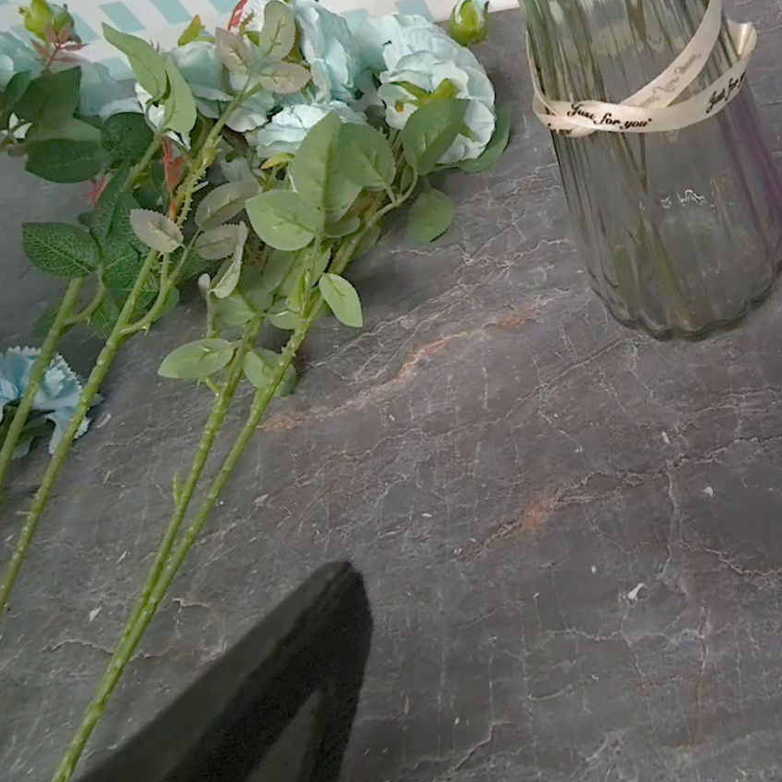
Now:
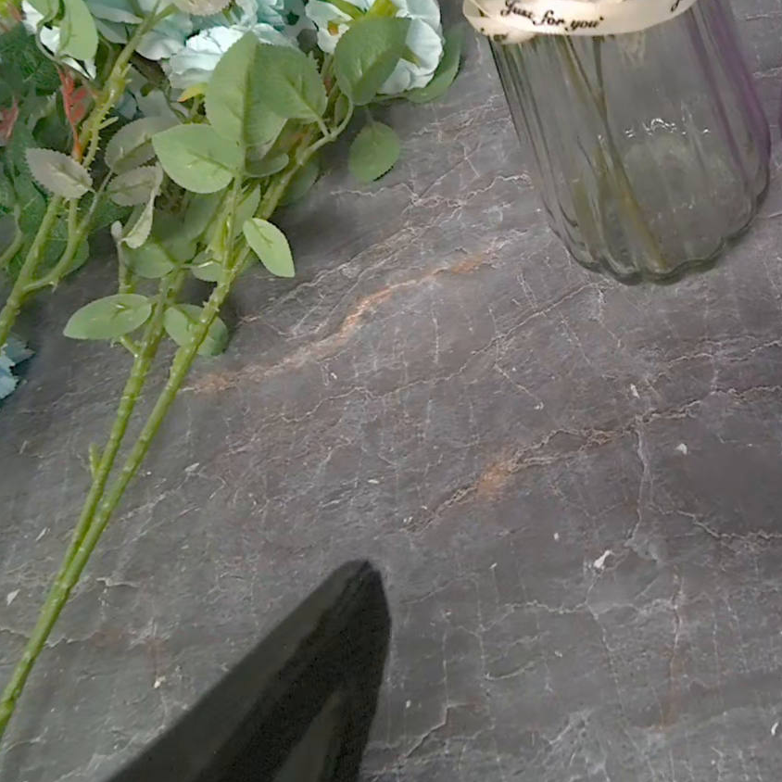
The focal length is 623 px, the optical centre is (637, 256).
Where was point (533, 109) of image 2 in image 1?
[585, 188]
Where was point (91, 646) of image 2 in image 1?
[165, 661]
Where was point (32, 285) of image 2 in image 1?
[128, 329]
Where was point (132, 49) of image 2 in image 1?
[223, 123]
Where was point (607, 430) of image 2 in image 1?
[640, 473]
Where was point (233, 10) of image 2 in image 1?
[309, 88]
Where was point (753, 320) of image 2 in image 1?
[774, 375]
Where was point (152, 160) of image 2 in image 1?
[235, 220]
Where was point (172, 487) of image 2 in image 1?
[242, 516]
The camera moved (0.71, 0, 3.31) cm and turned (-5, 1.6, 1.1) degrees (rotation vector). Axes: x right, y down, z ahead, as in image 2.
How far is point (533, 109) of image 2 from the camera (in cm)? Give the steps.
Same point in image 1: (585, 188)
Lens distortion: small, but non-square pixels can throw off triangulation
Depth: about 21.1 cm
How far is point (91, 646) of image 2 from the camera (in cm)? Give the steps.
Same point in image 1: (165, 661)
Lens distortion: small, but non-square pixels can throw off triangulation
Depth: about 26.1 cm
